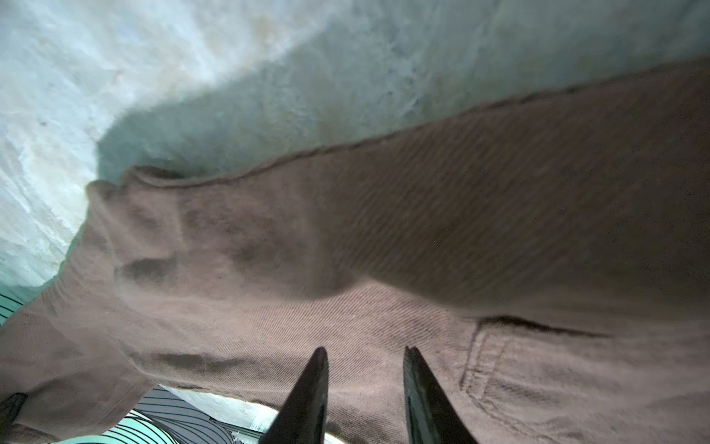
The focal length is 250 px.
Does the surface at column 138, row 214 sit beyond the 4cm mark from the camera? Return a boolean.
true
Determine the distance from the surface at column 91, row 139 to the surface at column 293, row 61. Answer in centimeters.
11.0cm
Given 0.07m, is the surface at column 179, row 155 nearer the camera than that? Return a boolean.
false
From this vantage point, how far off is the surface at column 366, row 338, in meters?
0.127m
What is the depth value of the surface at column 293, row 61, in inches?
2.6in
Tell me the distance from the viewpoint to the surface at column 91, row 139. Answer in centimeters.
10.9cm
